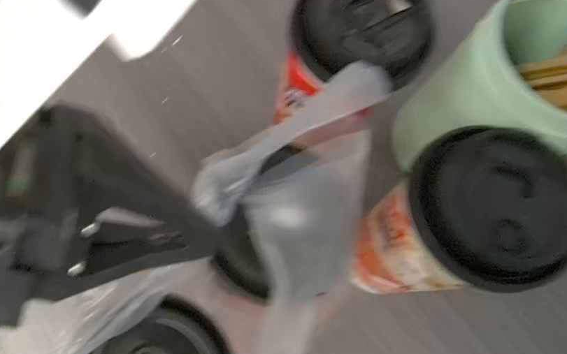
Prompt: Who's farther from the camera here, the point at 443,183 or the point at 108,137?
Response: the point at 443,183

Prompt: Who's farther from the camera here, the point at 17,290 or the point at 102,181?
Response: the point at 102,181

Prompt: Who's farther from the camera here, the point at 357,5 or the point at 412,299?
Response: the point at 412,299

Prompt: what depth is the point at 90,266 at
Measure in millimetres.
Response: about 177 mm

